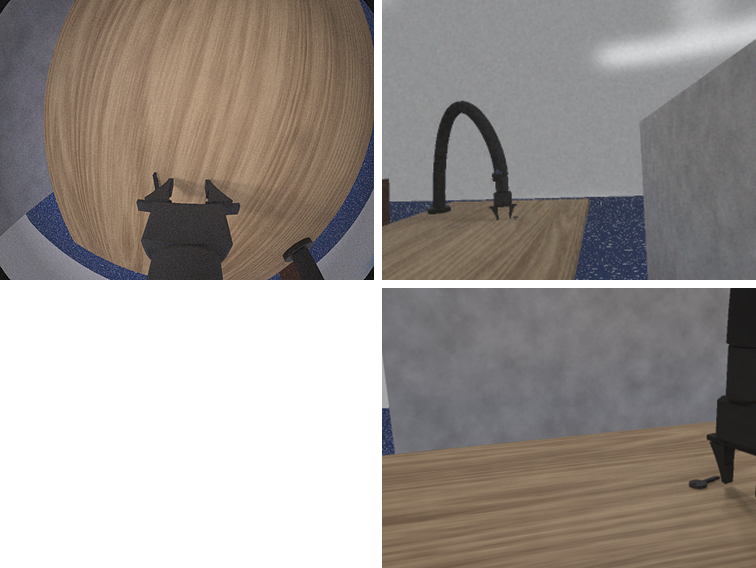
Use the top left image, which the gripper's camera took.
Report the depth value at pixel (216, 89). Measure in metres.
0.138 m
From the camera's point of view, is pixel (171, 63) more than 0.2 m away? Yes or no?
No
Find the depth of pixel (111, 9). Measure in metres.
0.114 m
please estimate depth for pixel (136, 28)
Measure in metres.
0.123 m
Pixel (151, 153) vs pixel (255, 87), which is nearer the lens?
Pixel (255, 87)
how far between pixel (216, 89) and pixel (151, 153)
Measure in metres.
0.103 m
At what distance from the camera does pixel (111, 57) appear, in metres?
0.134 m
